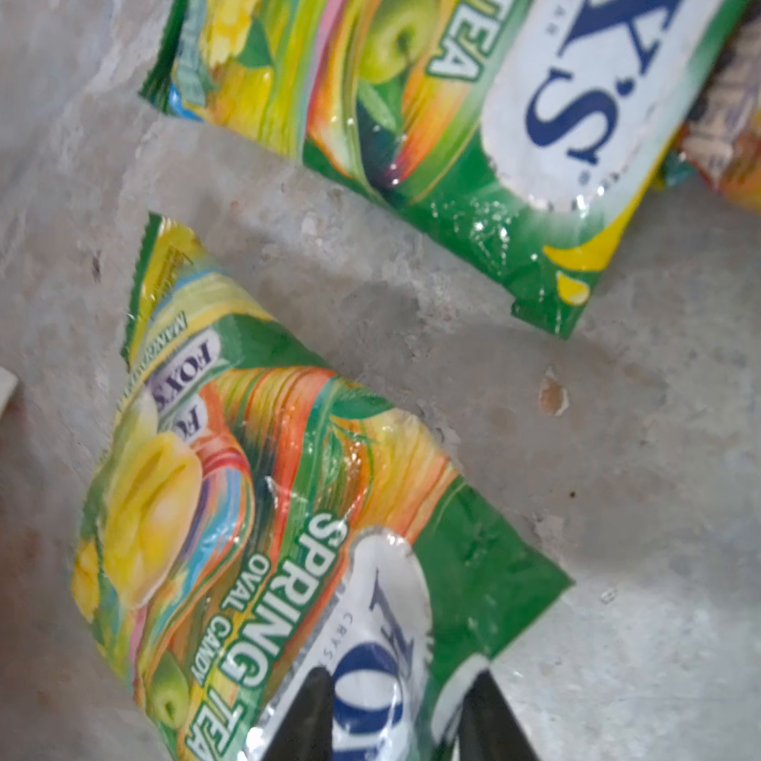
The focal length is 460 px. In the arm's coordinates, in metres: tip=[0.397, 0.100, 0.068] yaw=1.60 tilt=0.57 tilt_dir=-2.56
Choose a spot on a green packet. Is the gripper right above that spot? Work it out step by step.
Green packet: pixel (289, 540)
Spot straight below the gripper: (389, 694)
Offset right in the image: about -0.024 m
Offset up in the image: about 0.028 m
Image right, in the arm's axes = (cos(yaw), sin(yaw)) = (cos(1.60), sin(1.60)) = (-0.029, 1.000)
Image up, in the arm's axes = (-sin(yaw), cos(yaw)) = (-1.000, -0.029)
Move = offset right * image right + offset up * image up = -0.024 * (-0.029, 1.000) + 0.028 * (-1.000, -0.029) = (-0.027, -0.025) m
Goal = tip + move = (0.397, 0.100) + (-0.027, -0.025) = (0.370, 0.075) m
Distance to move = sqrt((-0.027)^2 + (-0.025)^2) = 0.037 m
Lined up (within 0.02 m)? 0.037 >= 0.02, so no
